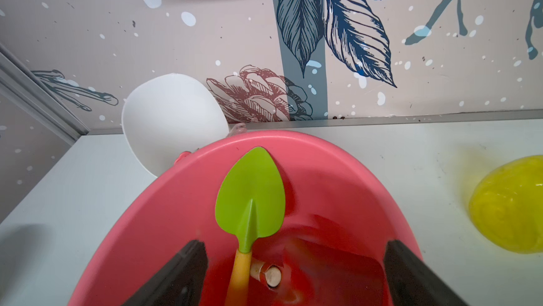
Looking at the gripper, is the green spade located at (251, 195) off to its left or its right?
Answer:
left
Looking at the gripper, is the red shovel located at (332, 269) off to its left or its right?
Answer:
right
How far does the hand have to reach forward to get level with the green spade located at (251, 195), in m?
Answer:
about 0.105m
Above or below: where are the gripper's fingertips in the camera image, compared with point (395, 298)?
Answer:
above
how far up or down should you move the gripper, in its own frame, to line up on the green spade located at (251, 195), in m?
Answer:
0.067m down
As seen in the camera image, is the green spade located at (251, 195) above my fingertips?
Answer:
yes
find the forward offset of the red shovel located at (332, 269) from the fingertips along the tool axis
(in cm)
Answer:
about 4.0cm
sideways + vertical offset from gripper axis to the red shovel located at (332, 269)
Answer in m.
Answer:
0.028m right, 0.078m down
